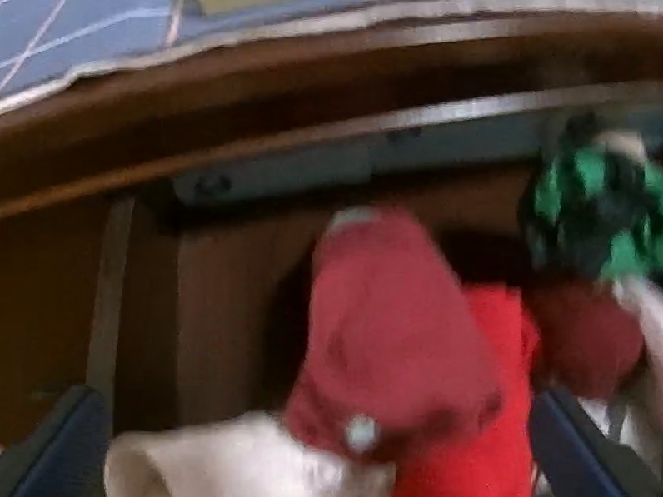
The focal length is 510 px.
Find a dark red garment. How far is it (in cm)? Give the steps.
Position in the image: (397, 352)
Edges: (309, 321), (491, 354)
Apparent size = sqrt((491 - 309)^2 + (354 - 321)^2) = 185 px
Physical size: about 8.0 cm
Depth = focal length * physical size / apparent size = 510 * 8.0 / 185 = 22.1 cm
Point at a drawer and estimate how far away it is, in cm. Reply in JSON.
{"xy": [203, 303], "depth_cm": 32.7}
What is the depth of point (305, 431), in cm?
20.2
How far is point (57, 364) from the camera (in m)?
0.342
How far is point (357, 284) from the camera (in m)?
0.233
